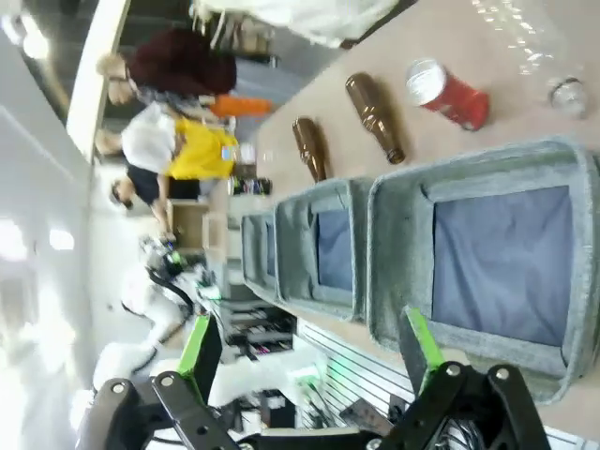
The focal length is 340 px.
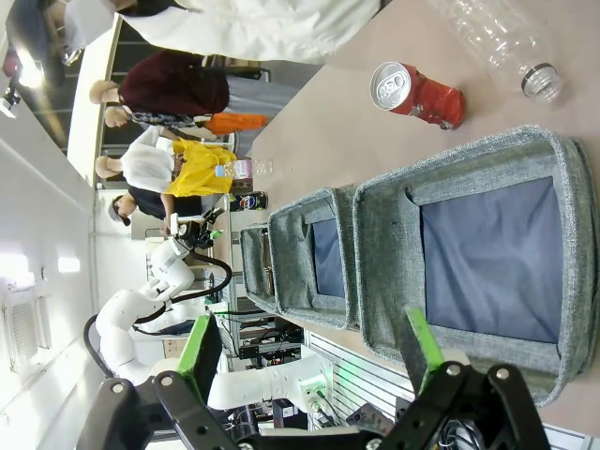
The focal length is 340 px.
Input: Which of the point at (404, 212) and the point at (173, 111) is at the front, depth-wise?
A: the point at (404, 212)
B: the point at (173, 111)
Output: A
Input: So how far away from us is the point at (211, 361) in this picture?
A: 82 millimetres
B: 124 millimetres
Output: B
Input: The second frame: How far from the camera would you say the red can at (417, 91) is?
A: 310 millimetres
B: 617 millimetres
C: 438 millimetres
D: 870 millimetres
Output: A
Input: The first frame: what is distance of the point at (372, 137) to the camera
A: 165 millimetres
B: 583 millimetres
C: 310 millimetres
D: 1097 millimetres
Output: B
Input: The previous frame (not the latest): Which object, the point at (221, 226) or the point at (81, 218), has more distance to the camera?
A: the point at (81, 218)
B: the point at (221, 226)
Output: A
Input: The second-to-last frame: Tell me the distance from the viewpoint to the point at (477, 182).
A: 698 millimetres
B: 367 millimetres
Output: B
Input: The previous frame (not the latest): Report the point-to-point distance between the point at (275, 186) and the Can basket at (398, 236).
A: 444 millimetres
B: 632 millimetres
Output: B
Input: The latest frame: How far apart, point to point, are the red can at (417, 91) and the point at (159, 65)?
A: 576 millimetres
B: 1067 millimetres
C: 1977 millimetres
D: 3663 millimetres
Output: C
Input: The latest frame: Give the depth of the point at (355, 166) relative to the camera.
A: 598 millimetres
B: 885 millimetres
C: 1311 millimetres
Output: A
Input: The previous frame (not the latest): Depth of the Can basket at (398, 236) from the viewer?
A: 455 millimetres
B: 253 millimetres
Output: A
